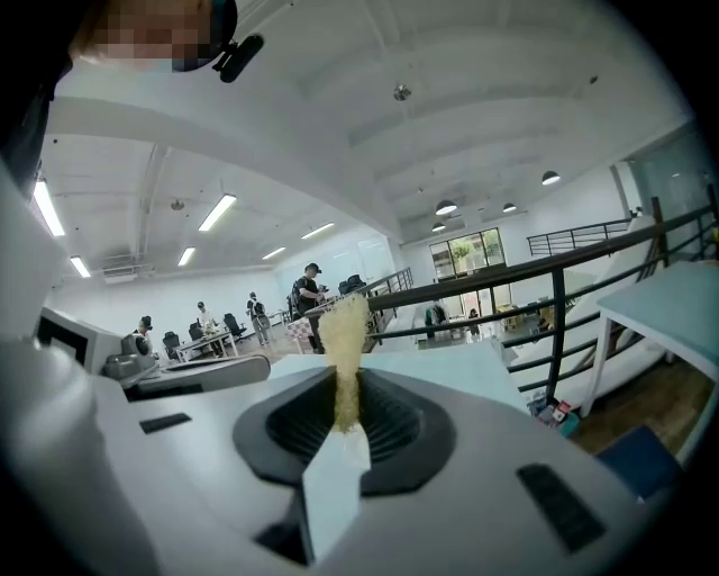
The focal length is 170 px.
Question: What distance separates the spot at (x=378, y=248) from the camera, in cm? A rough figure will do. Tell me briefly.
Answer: The range from the camera to the spot at (x=378, y=248) is 501 centimeters.

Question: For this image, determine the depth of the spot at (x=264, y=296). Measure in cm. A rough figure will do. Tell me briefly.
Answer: The spot at (x=264, y=296) has a depth from the camera of 542 centimeters.

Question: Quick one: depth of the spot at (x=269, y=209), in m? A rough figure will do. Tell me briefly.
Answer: Measured from the camera, the spot at (x=269, y=209) is 3.56 meters away.

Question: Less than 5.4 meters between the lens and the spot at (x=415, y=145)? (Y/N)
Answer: Y

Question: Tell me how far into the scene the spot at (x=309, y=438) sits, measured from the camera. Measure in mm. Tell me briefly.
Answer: The z-distance from the camera to the spot at (x=309, y=438) is 73 millimeters.

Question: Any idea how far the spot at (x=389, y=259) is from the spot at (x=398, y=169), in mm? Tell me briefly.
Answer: The Euclidean distance from the spot at (x=389, y=259) to the spot at (x=398, y=169) measures 2430 millimeters.

